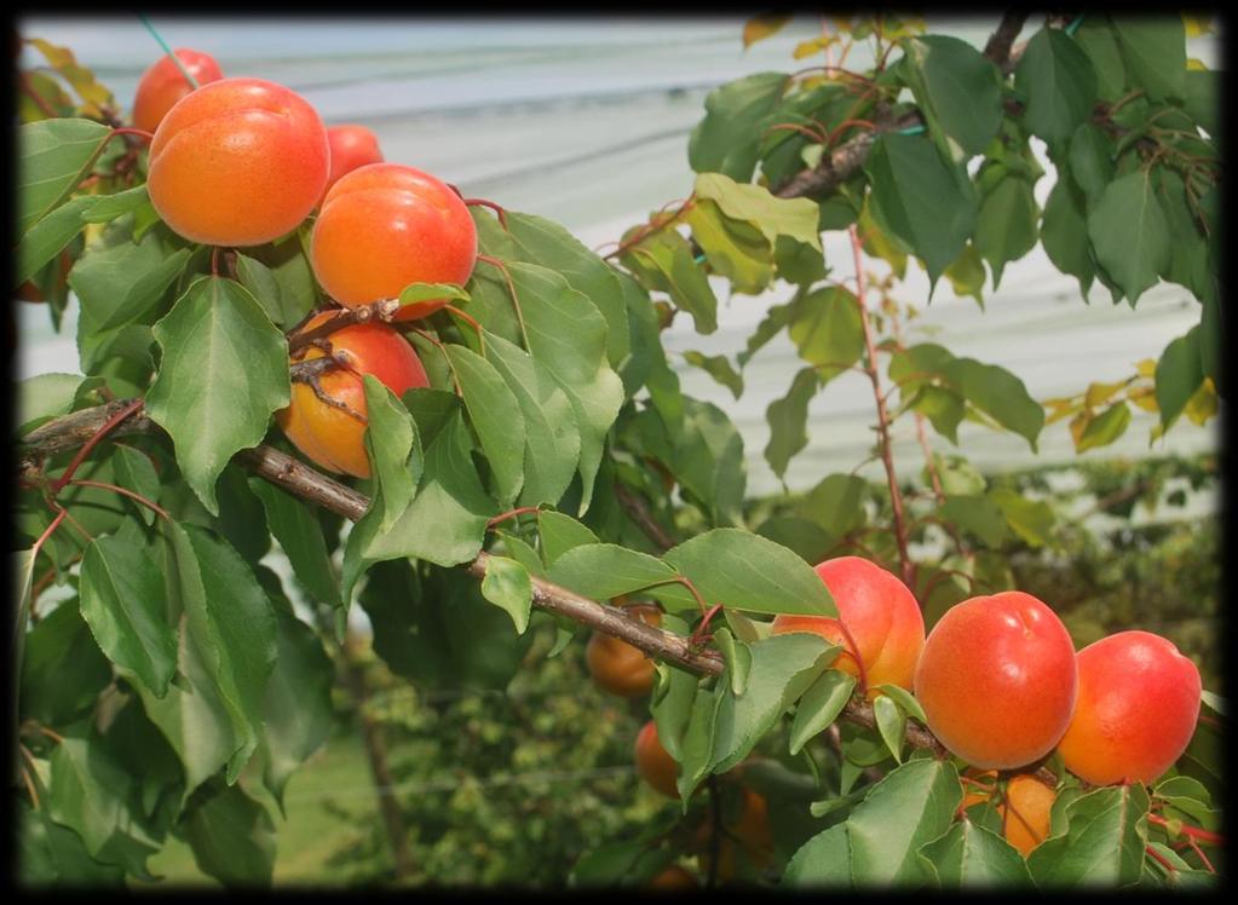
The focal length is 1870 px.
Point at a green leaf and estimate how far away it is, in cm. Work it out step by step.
Position in the image: (216, 379)
Edges: (206, 506), (228, 280)
Size in pixels = sqrt((228 - 206)^2 + (506 - 280)^2) = 227 px
True size ≈ 6.3 cm
Depth = focal length * true size / size in pixels = 1870 * 6.3 / 227 = 51.9 cm
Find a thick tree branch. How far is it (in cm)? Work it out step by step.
Position in the image: (361, 503)
Edges: (49, 422), (1052, 779)
Size in pixels = sqrt((1052 - 49)^2 + (779 - 422)^2) = 1065 px
True size ≈ 30.3 cm
Depth = focal length * true size / size in pixels = 1870 * 30.3 / 1065 = 53.2 cm
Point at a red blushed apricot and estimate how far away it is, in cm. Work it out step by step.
Position in the image: (237, 162)
Edges: (151, 199), (324, 126)
Size in pixels = sqrt((324 - 151)^2 + (199 - 126)^2) = 188 px
True size ≈ 5.3 cm
Depth = focal length * true size / size in pixels = 1870 * 5.3 / 188 = 52.7 cm
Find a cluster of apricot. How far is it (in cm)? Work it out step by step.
Position in the image: (1014, 690)
Edges: (781, 616), (1185, 749)
Size in pixels = sqrt((1185 - 781)^2 + (749 - 616)^2) = 425 px
True size ≈ 12.4 cm
Depth = focal length * true size / size in pixels = 1870 * 12.4 / 425 = 54.6 cm
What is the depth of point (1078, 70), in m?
0.717
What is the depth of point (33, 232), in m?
0.541
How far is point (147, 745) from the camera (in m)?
0.687
